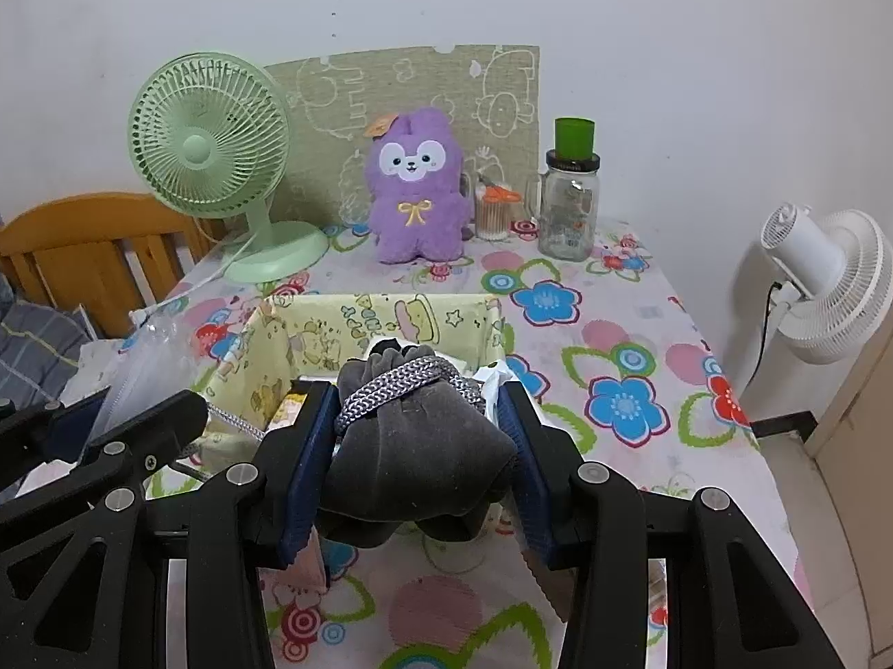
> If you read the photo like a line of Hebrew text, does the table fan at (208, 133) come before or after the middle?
After.
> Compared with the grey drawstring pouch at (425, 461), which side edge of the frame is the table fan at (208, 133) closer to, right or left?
Left.
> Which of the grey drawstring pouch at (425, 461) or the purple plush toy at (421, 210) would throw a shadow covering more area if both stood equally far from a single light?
The purple plush toy.
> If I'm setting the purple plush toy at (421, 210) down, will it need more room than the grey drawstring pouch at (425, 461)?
Yes.
